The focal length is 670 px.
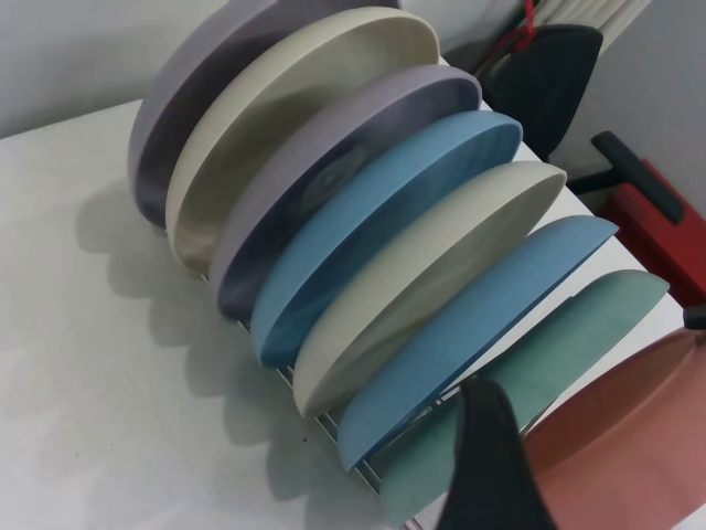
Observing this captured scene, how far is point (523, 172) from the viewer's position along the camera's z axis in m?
0.344

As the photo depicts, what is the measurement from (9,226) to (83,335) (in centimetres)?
8.5

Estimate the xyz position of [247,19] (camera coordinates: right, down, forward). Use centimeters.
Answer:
(-5.8, -13.0, 35.2)

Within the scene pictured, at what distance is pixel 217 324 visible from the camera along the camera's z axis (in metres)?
0.465

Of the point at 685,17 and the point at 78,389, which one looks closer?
the point at 78,389

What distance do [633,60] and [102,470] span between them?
147.1 centimetres

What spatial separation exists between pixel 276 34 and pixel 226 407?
23.1 centimetres

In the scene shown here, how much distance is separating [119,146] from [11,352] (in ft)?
0.594

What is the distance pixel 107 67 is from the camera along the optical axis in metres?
0.537

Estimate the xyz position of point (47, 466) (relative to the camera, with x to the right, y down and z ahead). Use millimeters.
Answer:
(-170, 106, 371)

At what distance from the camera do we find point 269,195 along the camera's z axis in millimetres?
333

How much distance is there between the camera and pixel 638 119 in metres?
1.568

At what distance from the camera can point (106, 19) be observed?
50.5 cm

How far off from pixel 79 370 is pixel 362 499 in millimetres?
197

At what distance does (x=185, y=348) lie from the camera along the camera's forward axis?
0.444 metres

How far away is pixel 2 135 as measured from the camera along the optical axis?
50.9 centimetres

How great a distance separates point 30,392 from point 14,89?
0.234 m

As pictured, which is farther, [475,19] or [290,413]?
[475,19]

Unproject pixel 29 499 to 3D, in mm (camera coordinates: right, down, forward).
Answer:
(-174, 120, 358)

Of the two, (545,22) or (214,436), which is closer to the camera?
(214,436)

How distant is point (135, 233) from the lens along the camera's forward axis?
47.1cm
